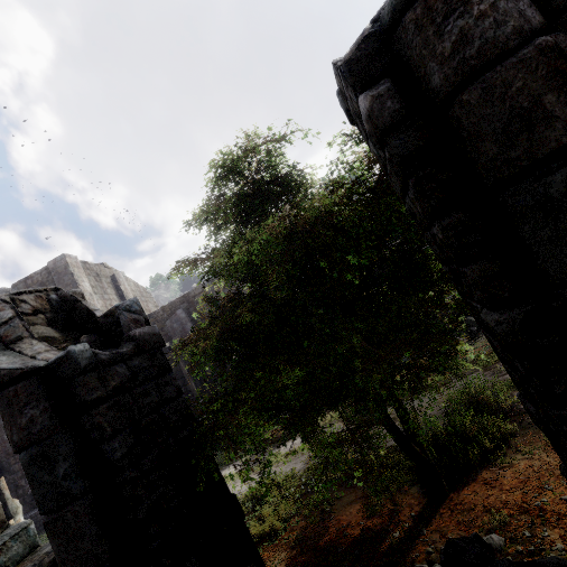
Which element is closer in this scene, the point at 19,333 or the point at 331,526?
the point at 19,333

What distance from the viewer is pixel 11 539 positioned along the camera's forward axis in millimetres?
4731

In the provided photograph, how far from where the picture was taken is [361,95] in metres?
2.44

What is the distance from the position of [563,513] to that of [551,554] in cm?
81

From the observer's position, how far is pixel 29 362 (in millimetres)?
3427

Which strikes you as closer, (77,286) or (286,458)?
(286,458)

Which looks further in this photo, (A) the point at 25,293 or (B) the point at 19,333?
(A) the point at 25,293

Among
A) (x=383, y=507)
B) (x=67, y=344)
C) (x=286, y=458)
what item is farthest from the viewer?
(x=286, y=458)

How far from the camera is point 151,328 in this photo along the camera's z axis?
4512 millimetres

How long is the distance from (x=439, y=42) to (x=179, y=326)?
20047 mm

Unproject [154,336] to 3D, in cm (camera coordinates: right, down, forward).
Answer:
(-167, 68, 448)

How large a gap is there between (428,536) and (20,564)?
6275 mm

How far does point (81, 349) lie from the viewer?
345 centimetres

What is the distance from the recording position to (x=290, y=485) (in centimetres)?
1047

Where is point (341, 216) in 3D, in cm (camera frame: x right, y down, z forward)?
(72, -86, 467)

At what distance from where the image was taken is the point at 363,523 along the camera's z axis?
292 inches

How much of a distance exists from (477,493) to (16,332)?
7.89 metres

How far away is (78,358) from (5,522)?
406 cm

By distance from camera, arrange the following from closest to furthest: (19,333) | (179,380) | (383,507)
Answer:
1. (19,333)
2. (383,507)
3. (179,380)

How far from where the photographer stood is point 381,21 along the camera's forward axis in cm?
237

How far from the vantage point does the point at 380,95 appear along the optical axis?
2.39 metres

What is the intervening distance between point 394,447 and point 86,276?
21.5 m

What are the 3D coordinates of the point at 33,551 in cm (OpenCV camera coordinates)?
(-356, 381, 488)
